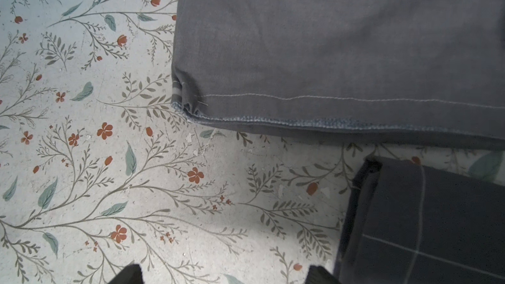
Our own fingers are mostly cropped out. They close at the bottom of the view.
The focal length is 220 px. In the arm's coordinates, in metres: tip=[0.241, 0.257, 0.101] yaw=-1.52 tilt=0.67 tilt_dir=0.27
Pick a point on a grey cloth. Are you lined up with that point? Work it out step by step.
Grey cloth: pixel (355, 51)
Spot straight below the gripper: (246, 240)
Gap right in the picture ≈ 0.090 m
Gap up in the picture ≈ 0.142 m
Picture right, in the arm's axes = (cos(yaw), sin(yaw)) = (cos(-1.52), sin(-1.52)) = (0.051, -0.999)
Picture up, in the arm's axes = (-sin(yaw), cos(yaw)) = (0.999, 0.051)
Move = gap right · picture right + gap up · picture up = 0.090 · (0.051, -0.999) + 0.142 · (0.999, 0.051) = (0.146, -0.083) m
New position = tip + move = (0.241, 0.257) + (0.146, -0.083) = (0.387, 0.174) m
Distance to move = √(0.146² + (-0.083)²) = 0.168 m
Lined up (within 0.02 m)? 0.168 ≥ 0.02, so no
